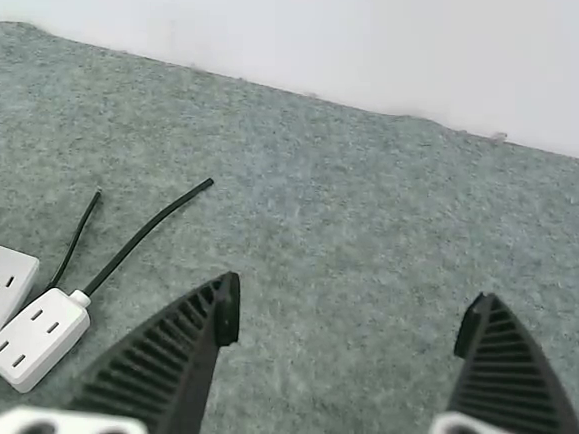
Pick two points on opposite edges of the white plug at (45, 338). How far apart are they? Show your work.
Physical span ≈ 3.3 cm
Edge pixels: (20, 313), (63, 356)
Span in pixels = √((63 − 20)² + (356 − 313)²) = 61 px
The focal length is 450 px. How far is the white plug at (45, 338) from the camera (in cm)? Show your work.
Depth = focal length × physical span ÷ span in pixels = 450 × 3.3 ÷ 61 = 24.3 cm
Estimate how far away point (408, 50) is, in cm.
41.8
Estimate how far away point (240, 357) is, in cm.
27.2
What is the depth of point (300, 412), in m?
0.255
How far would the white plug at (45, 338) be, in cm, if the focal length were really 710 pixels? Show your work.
Depth = focal length × physical span ÷ span in pixels = 710 × 3.3 ÷ 61 = 38.4 cm
